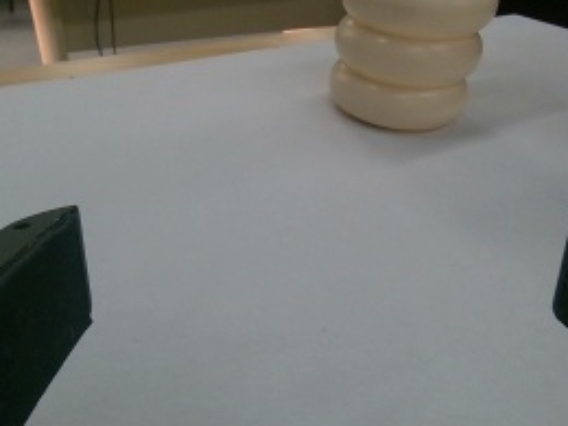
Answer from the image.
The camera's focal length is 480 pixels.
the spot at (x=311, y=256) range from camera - 22.9 cm
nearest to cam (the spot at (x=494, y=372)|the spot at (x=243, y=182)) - the spot at (x=494, y=372)
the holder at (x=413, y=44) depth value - 30.7 cm
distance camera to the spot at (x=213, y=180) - 27.7 cm
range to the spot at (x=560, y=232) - 26.0 cm
